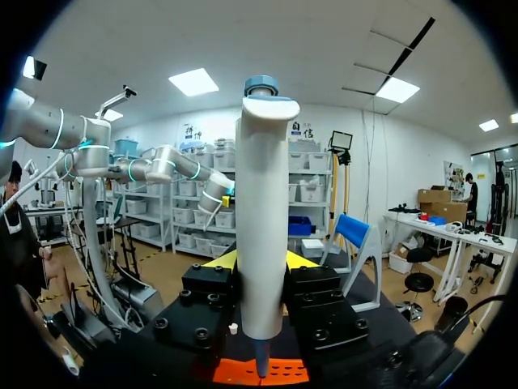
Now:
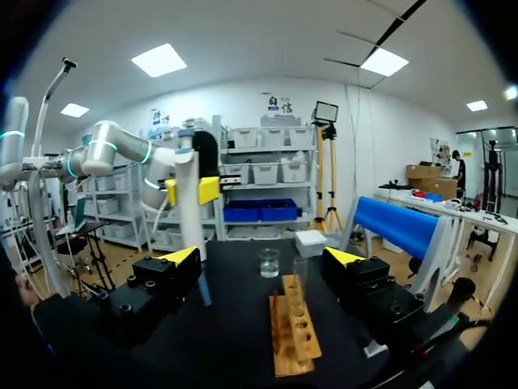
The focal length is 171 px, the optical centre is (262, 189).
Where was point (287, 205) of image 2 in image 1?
[303, 222]
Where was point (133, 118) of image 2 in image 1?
[166, 130]
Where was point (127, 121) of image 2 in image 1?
[160, 132]
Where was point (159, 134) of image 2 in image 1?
[190, 148]
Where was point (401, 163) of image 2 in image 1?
[414, 187]
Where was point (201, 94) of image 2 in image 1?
[231, 115]
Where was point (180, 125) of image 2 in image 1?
[212, 143]
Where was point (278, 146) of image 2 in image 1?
[298, 169]
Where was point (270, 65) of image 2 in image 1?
[294, 92]
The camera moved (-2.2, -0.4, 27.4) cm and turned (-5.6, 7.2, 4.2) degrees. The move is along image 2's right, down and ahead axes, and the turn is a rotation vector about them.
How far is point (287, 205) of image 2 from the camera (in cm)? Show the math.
In image 1: (303, 222)
Lens distortion: small
Corrected for the turn = (303, 222) rotated by (5.6, -7.2, -4.2) degrees = (282, 202)
Parallax in x = 282 − 287 = -5 px, too small to triangulate
Depth ≈ 218.6 cm
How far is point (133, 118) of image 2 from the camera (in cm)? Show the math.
In image 1: (166, 130)
Lens distortion: too large to triangulate
Depth ≈ 235.3 cm
